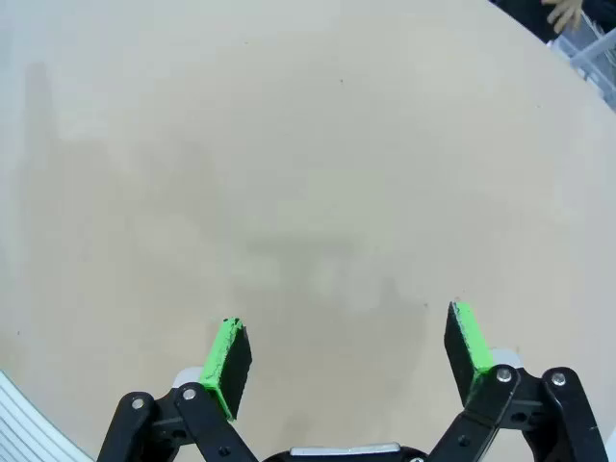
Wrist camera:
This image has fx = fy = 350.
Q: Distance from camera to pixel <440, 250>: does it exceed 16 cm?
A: Yes
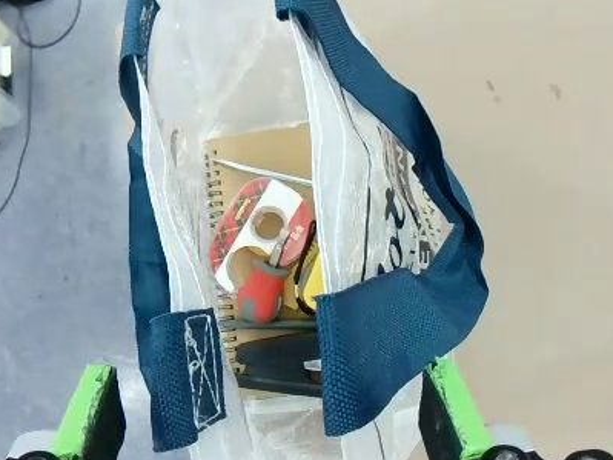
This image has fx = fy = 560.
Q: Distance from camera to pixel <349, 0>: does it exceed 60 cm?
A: No
